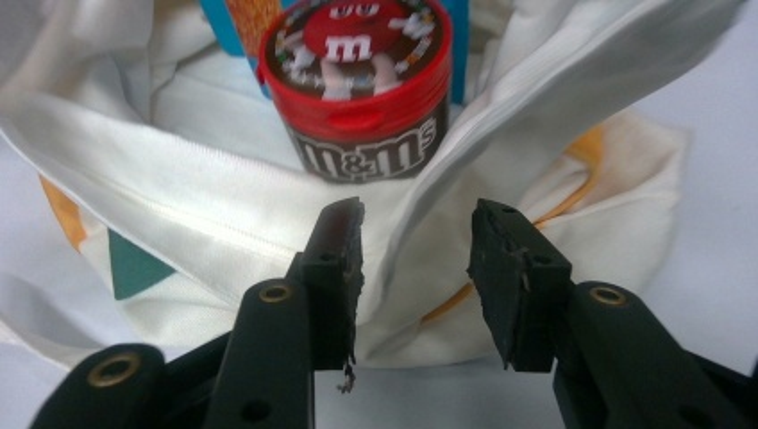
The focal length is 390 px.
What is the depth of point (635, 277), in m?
0.124
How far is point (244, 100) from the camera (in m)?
0.226
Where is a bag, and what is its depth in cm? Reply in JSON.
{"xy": [134, 159], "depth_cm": 13.1}
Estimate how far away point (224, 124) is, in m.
0.219
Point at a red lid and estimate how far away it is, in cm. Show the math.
Position in the image: (354, 65)
Edge pixels: (260, 71), (449, 71)
Apparent span = 449 - 260 = 189 px
Actual span ≈ 6.0 cm
Distance = focal length × actual span / apparent span = 390 × 6.0 / 189 = 12.4 cm
